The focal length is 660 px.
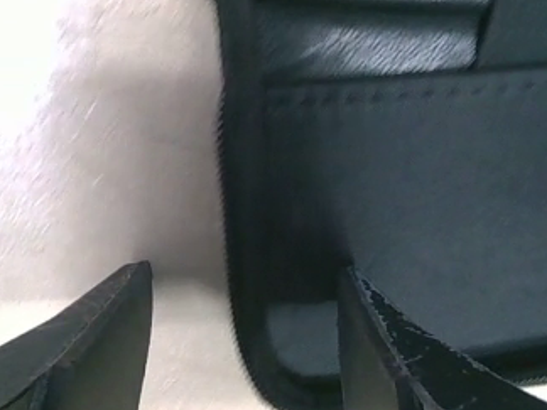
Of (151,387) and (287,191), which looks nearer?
(287,191)

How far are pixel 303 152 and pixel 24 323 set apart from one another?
0.08 metres

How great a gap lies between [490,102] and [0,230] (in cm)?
10.4

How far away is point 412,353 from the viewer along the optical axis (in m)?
0.09

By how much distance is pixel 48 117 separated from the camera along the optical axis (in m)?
0.13

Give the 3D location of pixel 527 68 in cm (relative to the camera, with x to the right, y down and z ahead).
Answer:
(4.9, -2.6, 12.4)

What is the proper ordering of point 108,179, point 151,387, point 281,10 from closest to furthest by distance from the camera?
point 281,10
point 108,179
point 151,387

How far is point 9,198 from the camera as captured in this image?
0.14 m

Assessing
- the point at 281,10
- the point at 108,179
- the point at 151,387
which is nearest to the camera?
the point at 281,10

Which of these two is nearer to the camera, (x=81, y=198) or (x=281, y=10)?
(x=281, y=10)

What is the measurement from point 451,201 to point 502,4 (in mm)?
41

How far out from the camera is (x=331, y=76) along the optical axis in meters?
0.12

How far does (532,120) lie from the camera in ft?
0.43

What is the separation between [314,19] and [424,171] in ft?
0.13

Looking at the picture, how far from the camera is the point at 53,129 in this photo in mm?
129

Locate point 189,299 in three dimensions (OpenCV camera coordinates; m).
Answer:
(-0.019, 0.022, 0.154)

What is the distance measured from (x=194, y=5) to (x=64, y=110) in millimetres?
33

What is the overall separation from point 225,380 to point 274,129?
0.07m

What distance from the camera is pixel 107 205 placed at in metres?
0.14

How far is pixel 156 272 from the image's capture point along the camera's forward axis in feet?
0.49

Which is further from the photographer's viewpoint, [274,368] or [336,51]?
[274,368]

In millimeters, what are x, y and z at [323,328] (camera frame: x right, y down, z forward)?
(11, 27, 149)

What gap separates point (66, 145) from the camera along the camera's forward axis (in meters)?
0.13
